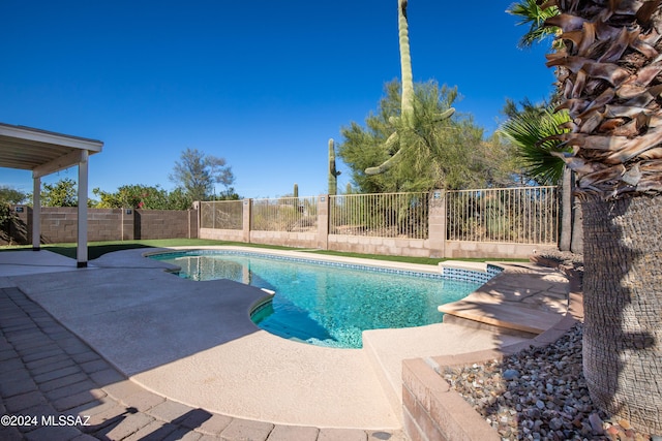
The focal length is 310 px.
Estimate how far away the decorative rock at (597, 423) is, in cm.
137.7
